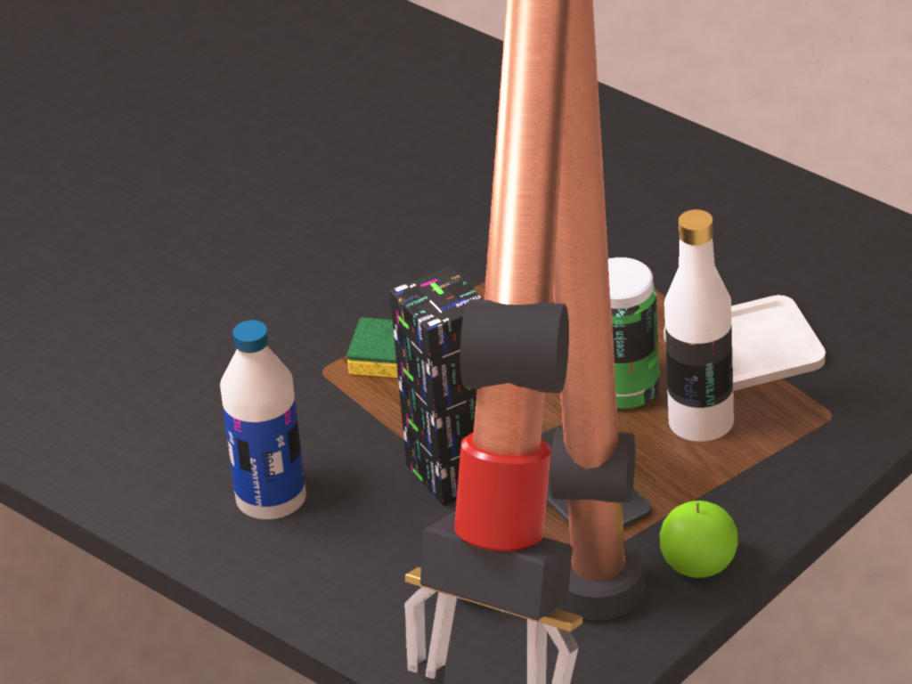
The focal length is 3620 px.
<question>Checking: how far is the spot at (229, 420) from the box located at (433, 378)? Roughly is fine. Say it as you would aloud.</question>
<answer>nineteen centimetres</answer>
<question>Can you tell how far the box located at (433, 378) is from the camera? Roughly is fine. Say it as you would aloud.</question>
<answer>three hundred seventeen centimetres</answer>
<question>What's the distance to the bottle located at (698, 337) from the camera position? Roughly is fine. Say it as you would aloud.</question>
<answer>three hundred twenty-four centimetres</answer>
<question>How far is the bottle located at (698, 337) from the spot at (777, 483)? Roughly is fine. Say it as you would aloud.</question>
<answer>fifteen centimetres</answer>
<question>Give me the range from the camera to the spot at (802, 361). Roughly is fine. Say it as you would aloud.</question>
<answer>three hundred thirty-eight centimetres</answer>
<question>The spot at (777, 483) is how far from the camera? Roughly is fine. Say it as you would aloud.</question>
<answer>three hundred twenty-six centimetres</answer>
